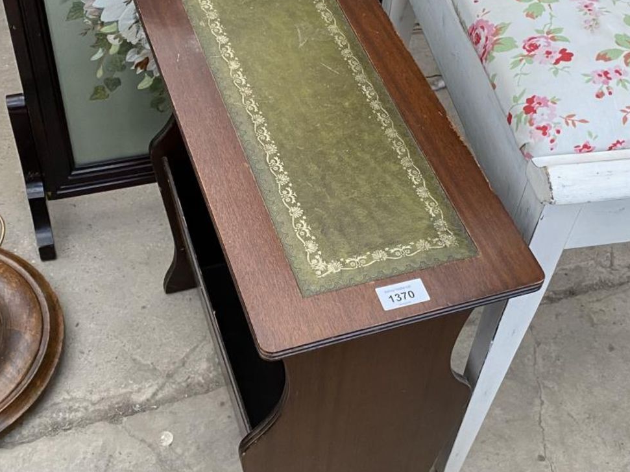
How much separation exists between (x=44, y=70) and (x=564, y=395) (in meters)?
1.07

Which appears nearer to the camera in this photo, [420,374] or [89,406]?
[420,374]

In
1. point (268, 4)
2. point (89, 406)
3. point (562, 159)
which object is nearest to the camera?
point (562, 159)

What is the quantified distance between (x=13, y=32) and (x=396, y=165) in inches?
27.8

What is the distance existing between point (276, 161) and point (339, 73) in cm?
19

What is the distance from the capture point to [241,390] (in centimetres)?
145

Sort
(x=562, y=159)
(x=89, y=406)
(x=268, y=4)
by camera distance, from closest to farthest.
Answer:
(x=562, y=159), (x=268, y=4), (x=89, y=406)

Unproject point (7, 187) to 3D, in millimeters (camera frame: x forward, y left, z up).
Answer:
(1872, 611, 98)

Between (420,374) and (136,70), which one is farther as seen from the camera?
(136,70)

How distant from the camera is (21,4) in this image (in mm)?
1427

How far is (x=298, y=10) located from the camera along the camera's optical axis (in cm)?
128

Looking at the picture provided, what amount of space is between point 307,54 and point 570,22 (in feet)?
1.13

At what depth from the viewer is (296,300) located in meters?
0.97

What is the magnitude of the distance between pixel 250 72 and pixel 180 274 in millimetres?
601

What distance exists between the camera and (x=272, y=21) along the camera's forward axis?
1259mm

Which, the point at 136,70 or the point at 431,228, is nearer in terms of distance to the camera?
the point at 431,228

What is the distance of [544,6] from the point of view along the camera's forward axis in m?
1.15

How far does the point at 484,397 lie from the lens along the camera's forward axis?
1.34m

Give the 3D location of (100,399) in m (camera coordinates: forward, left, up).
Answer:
(1.59, 0.36, -0.28)

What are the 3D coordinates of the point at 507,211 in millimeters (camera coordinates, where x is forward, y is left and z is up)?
(1132, -240, 30)

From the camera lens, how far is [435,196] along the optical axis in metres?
1.08

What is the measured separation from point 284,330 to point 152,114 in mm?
851

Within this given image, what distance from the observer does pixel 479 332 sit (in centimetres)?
125
